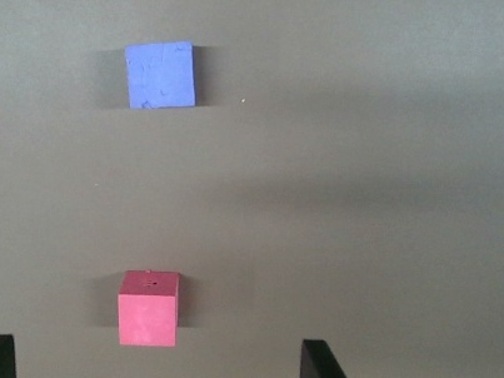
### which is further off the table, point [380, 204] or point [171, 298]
Point [171, 298]

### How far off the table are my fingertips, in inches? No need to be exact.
15 inches

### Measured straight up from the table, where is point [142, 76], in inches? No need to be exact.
2 inches

